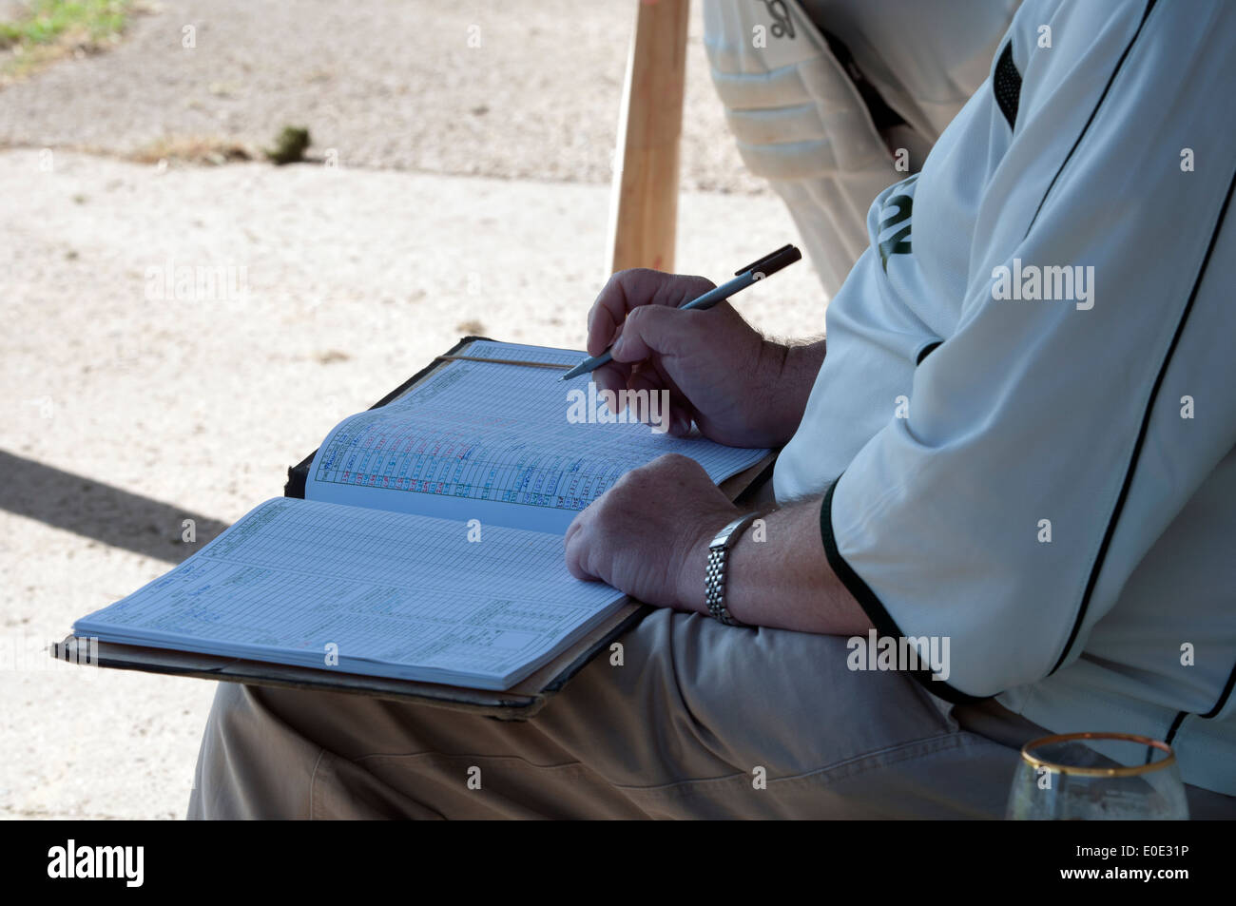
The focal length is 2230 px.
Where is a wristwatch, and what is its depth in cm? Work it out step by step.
Location: (720, 568)
Edges: (713, 616), (738, 517)
Size in the image = √((738 - 713)² + (616 - 517)²) = 102 px
True size ≈ 5.2 cm
Depth = focal length · true size / size in the image = 2230 · 5.2 / 102 = 113.7 cm
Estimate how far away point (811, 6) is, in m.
1.653
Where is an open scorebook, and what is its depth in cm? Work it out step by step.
Location: (419, 533)
Edges: (73, 632), (765, 453)
Size in the image = √((765 - 73)² + (632 - 453)²) = 715 px
True size ≈ 38.1 cm
Depth = focal length · true size / size in the image = 2230 · 38.1 / 715 = 118.8 cm
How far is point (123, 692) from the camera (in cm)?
179.1
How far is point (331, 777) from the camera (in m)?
1.124
